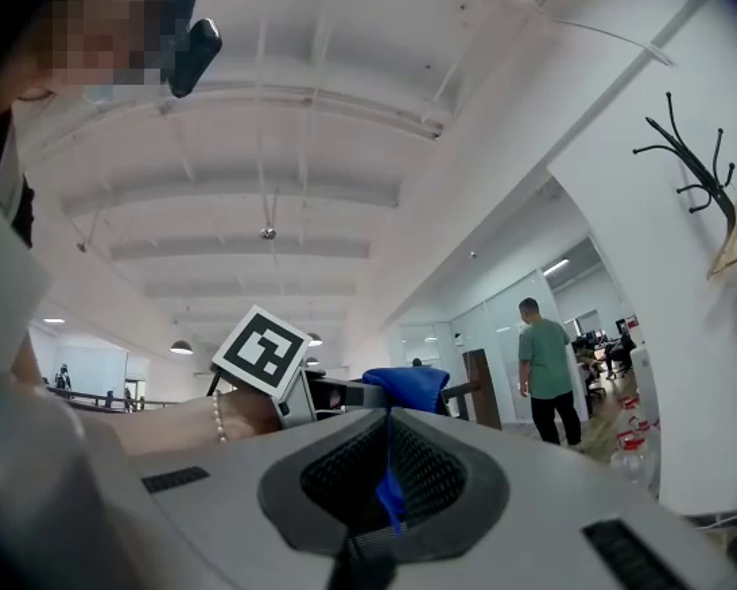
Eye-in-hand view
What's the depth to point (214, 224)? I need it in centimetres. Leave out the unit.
292
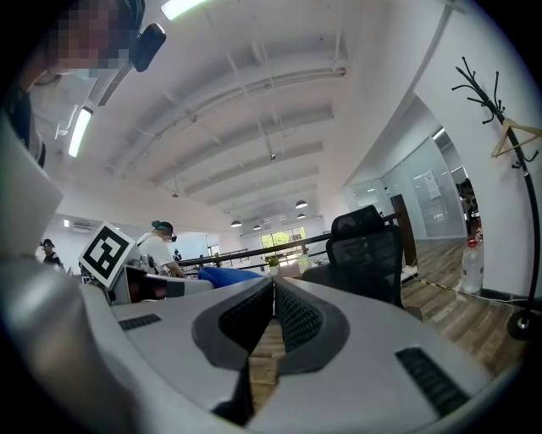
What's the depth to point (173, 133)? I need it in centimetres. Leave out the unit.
182
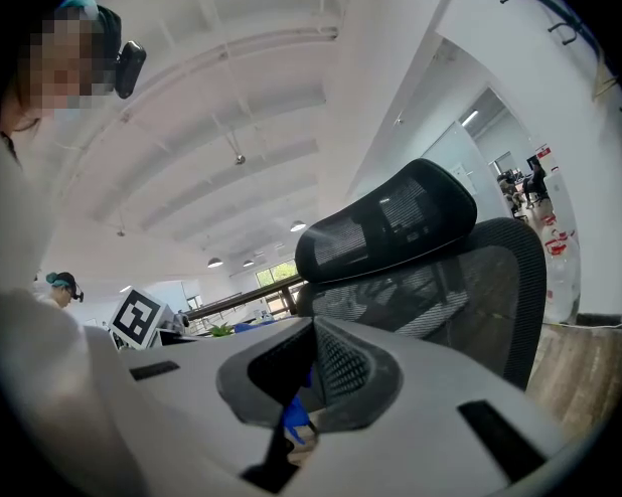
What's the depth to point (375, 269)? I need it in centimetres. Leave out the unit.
28
